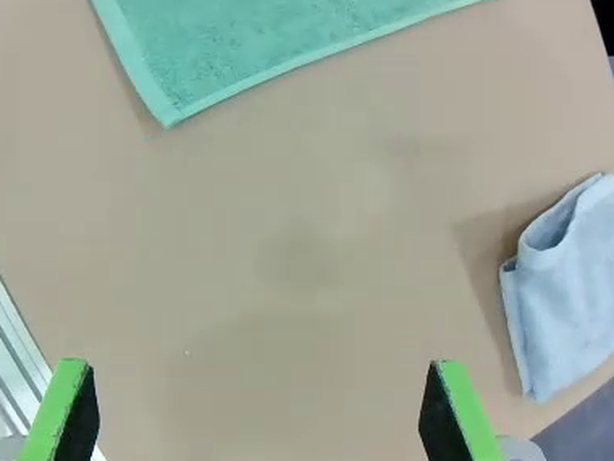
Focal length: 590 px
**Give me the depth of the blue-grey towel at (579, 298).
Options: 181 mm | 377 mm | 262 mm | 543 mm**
543 mm

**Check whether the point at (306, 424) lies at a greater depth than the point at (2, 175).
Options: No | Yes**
Yes

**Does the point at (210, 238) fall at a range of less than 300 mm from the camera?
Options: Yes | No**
No

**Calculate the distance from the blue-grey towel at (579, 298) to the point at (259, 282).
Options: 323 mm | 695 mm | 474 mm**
323 mm

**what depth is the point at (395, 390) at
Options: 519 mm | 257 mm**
519 mm

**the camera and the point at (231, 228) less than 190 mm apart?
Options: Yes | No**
No

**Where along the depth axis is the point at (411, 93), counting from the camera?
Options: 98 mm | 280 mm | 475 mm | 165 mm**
475 mm

